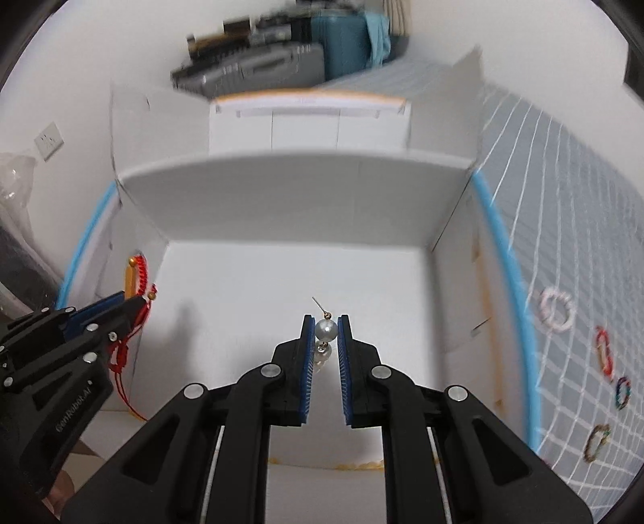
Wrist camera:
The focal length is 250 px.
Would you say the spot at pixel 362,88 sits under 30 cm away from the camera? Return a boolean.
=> False
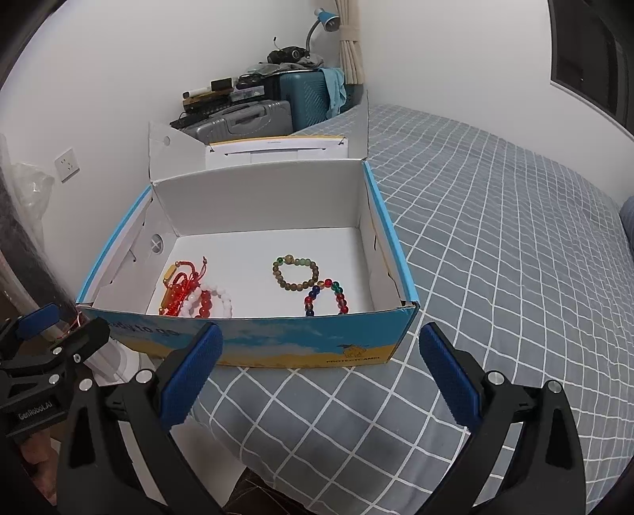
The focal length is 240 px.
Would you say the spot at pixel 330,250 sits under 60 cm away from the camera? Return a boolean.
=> True
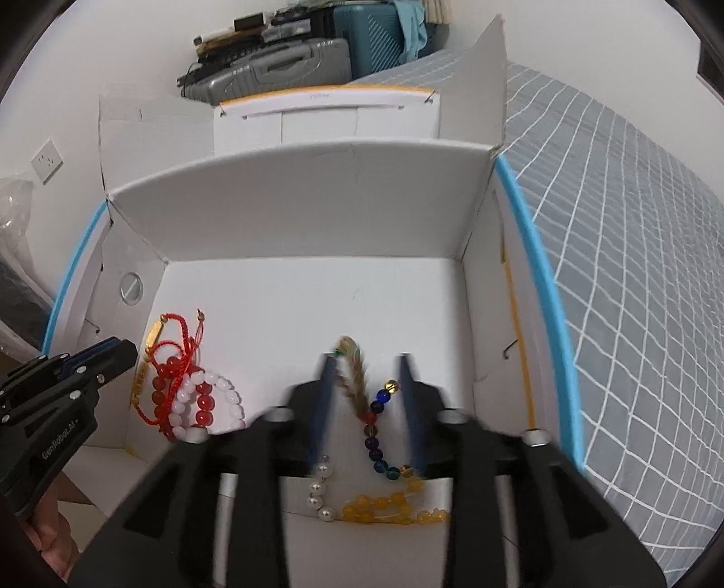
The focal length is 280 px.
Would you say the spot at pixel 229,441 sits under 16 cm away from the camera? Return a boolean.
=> True
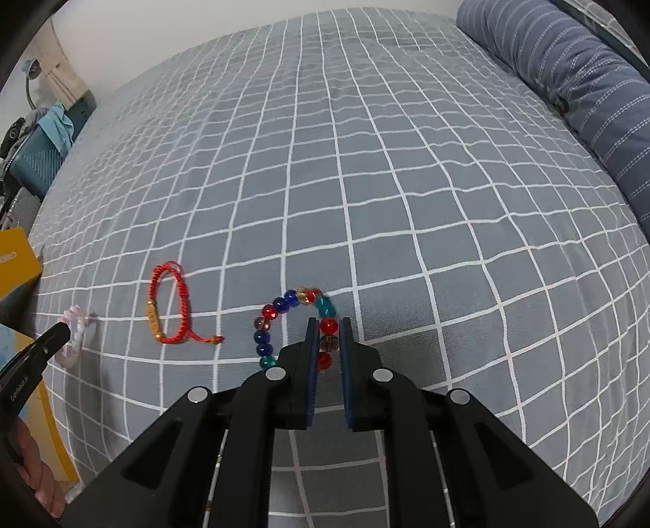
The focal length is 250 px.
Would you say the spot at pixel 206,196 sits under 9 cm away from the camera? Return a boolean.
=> False
